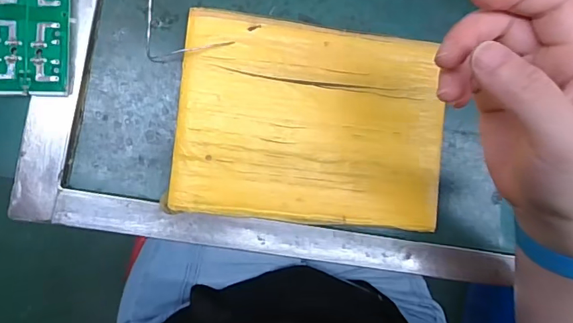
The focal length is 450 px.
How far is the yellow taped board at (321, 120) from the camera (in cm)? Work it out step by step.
Endpoints: (177, 108), (442, 134)
True size ~ 19.3 cm
Size in pixels = sqrt((442 - 177)**2 + (134 - 108)**2) = 266 px
Depth = focal length * true size / size in pixels = 450 * 19.3 / 266 = 32.7 cm
